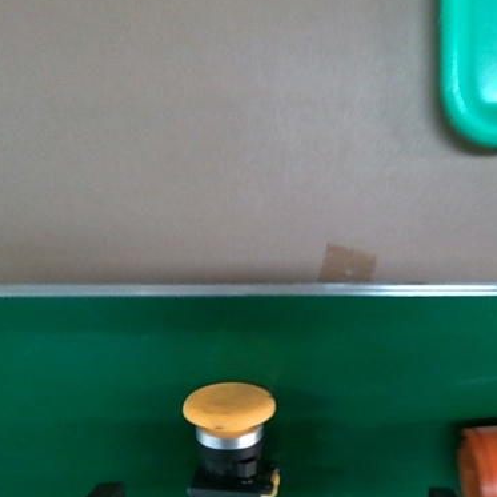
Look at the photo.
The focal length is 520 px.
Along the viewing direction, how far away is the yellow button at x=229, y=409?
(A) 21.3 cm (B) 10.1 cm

(A)

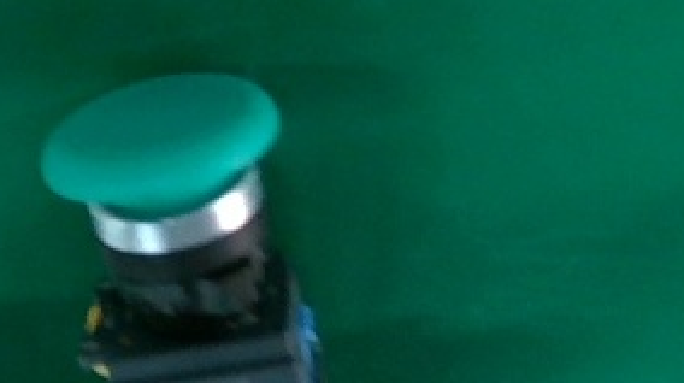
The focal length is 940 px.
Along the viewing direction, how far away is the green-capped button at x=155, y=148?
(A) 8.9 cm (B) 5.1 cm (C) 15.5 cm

(C)

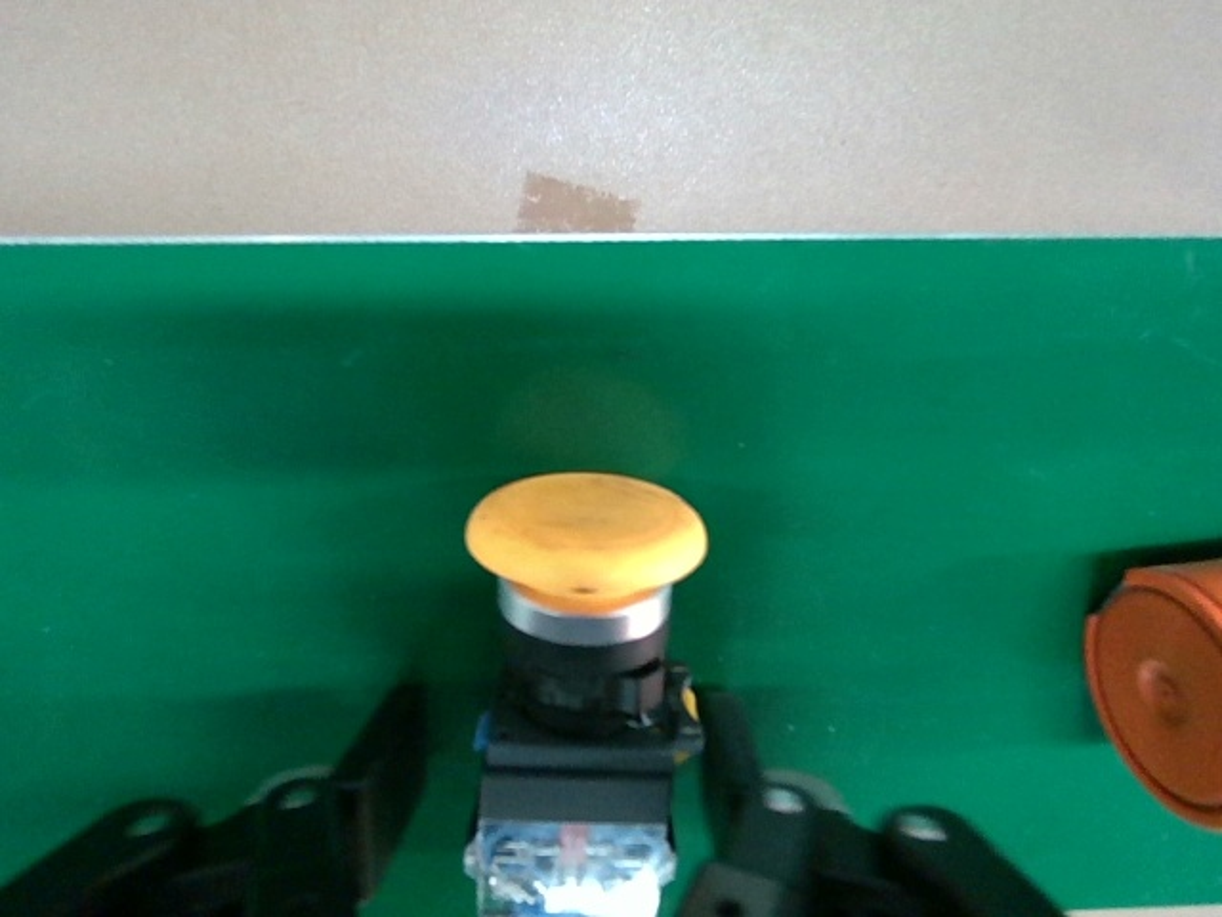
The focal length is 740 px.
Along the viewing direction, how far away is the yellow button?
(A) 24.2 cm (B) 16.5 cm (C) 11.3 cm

(C)

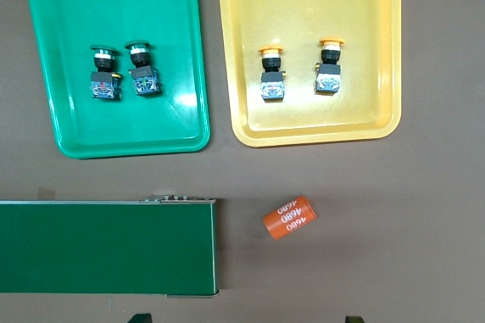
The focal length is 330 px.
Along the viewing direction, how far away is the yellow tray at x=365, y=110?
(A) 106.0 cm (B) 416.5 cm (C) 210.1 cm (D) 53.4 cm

(D)

